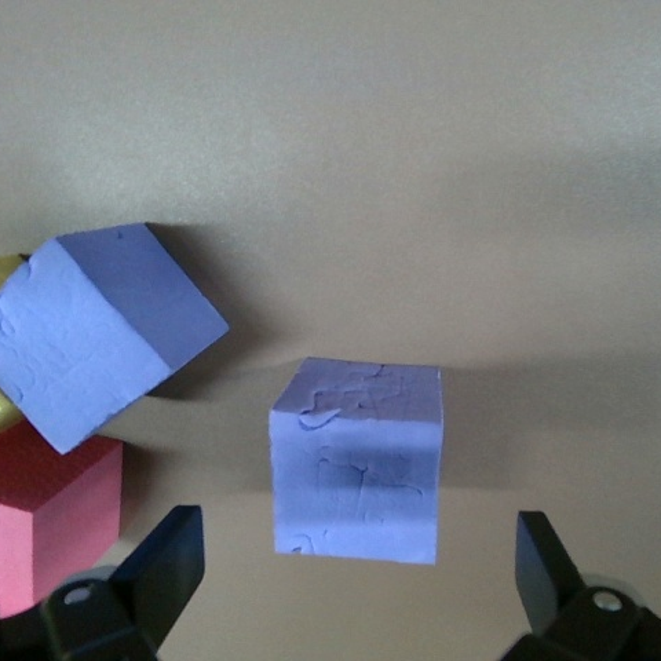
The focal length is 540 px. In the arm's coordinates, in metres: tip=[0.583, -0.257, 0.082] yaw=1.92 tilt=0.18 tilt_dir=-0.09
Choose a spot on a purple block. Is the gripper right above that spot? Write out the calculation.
Purple block: at (355, 459)
Spot straight below the gripper: (371, 487)
Offset right in the picture ≈ -0.004 m
Offset up in the picture ≈ 0.011 m
Picture right, in the arm's axes = (cos(yaw), sin(yaw)) = (cos(1.92), sin(1.92)) = (-0.342, 0.940)
Picture up, in the arm's axes = (-sin(yaw), cos(yaw)) = (-0.940, -0.342)
Move = offset right × picture right + offset up × picture up = -0.004 × (-0.342, 0.940) + 0.011 × (-0.940, -0.342) = (-0.009, -0.008) m
Goal = tip + move = (0.583, -0.257) + (-0.009, -0.008) = (0.574, -0.265) m
Distance to move = √((-0.009)² + (-0.008)²) = 0.012 m
Lined up (within 0.02 m)? 0.012 < 0.02, so yes
